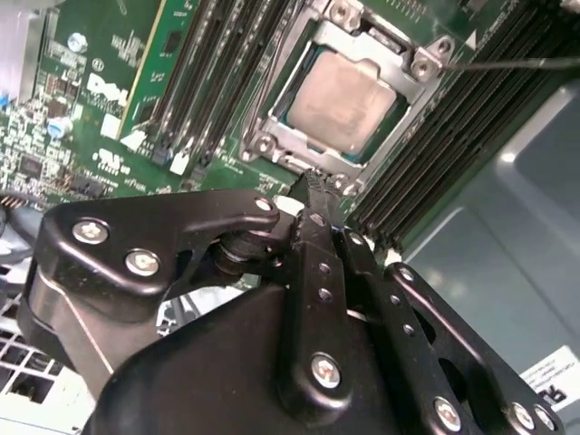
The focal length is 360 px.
> Pick the farther one: the surface at [314, 200] or the surface at [193, 62].
It would be the surface at [193, 62].
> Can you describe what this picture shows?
A black gripper with silver screws reaches over a green circuit board that has a square metal-topped processor in a socket and rows of dark memory slots.
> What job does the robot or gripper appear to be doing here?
It seems to be working on the processor socket of a computer motherboard.
> I need to know which is nearer the camera, the point at [288, 157] or the surface at [364, 33].
The surface at [364, 33] is closer to the camera.
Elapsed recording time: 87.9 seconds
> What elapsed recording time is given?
The elapsed recording time is 87.9 seconds.
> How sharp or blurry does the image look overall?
Slightly soft and grainy
